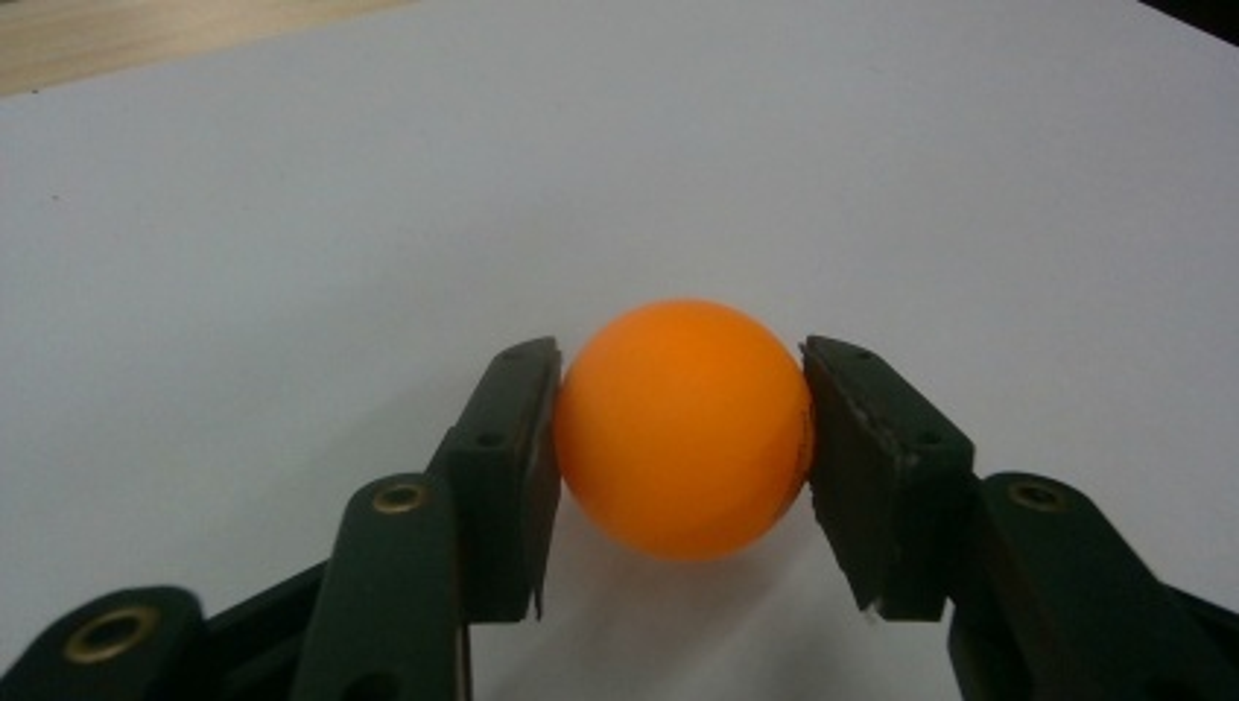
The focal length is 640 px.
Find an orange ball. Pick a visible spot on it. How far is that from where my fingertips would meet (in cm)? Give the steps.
Where the fingertips would meet: pixel (673, 392), depth ≈ 11.4 cm
Orange ball: pixel (682, 407), depth ≈ 7.1 cm
Ahead = object depth - fingertip depth = 7.1 - 11.4 = -4.3 cm
Right of the fingertips ≈ -0.3 cm
Down from the fingertips ≈ -0.1 cm
Total distance = √(ahead² + right² + down²) = √((-4.3)² + (-0.3)² + (-0.1)²) = 4.3 cm
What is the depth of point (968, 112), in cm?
21.9
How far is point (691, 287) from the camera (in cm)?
16.0
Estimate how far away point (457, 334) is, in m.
0.144
